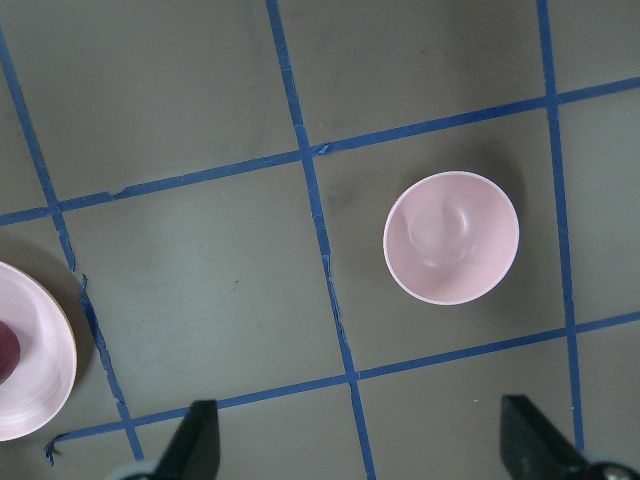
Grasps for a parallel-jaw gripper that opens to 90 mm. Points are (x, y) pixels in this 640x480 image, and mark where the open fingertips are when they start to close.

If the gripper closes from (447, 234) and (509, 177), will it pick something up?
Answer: Yes

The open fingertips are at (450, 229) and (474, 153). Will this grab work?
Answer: Yes

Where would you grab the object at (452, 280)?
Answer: [[451, 221], [490, 171]]

